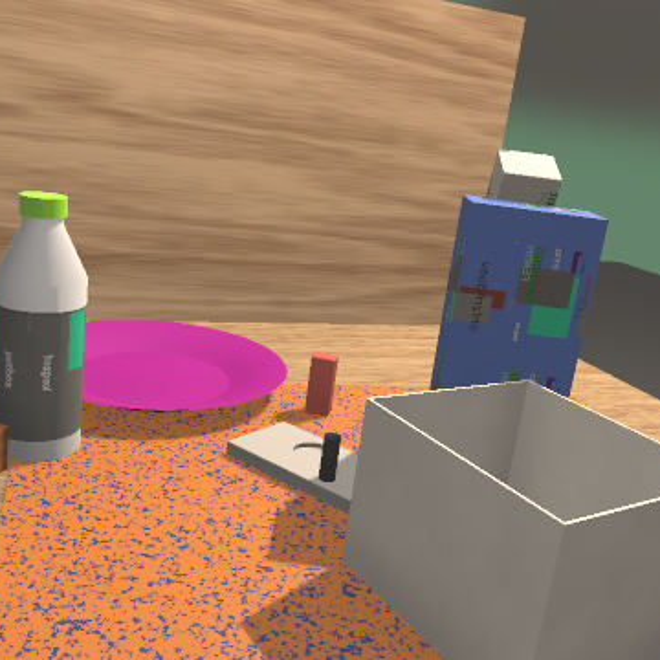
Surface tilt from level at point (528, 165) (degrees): 20
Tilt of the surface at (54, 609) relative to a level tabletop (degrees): 0
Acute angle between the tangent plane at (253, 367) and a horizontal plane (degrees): 21
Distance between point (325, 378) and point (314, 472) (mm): 134
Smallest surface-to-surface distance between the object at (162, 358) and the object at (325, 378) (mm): 23
